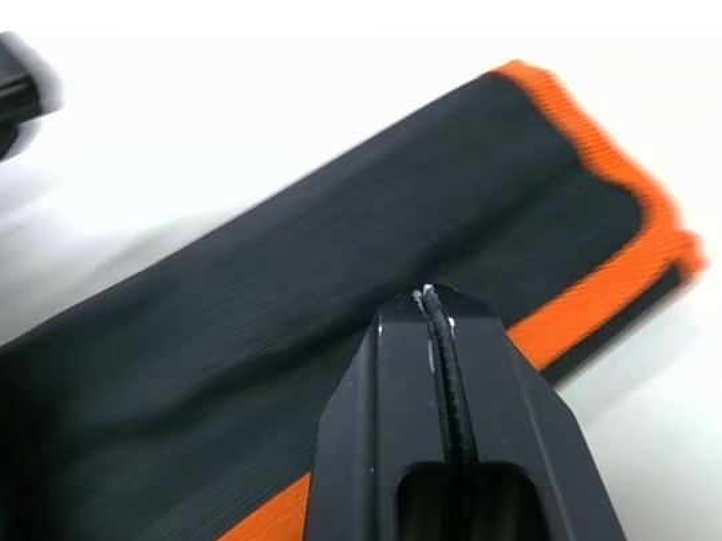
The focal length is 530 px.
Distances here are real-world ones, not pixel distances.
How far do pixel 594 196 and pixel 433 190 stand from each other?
37 mm

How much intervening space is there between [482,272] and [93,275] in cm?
10.3

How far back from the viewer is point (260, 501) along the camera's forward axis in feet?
0.289

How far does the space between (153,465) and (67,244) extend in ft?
0.267

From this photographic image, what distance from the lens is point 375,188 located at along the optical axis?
0.398 ft

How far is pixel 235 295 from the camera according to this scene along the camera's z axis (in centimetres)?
11.0

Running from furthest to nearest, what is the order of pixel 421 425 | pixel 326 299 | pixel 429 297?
pixel 326 299, pixel 429 297, pixel 421 425

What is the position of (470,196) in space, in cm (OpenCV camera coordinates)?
(2.5, -1.7, 11.7)

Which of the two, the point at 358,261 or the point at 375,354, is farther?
the point at 358,261

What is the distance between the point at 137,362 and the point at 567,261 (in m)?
0.092

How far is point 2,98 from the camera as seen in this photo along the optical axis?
0.103 metres

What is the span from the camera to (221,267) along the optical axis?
11.4 centimetres

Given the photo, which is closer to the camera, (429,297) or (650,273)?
(429,297)

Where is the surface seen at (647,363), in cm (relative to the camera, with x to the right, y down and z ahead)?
(5.9, 1.9, 10.6)

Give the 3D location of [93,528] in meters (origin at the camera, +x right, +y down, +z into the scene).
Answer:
(-0.046, 0.044, 0.090)

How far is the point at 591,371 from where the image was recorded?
10.6cm

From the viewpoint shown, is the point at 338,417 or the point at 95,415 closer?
the point at 338,417

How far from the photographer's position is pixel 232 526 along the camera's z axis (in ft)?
0.281

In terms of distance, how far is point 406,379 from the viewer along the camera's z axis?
0.065 meters

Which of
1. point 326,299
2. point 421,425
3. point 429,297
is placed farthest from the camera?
point 326,299

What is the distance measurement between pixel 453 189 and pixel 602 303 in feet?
0.131

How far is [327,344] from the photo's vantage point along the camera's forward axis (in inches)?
4.12
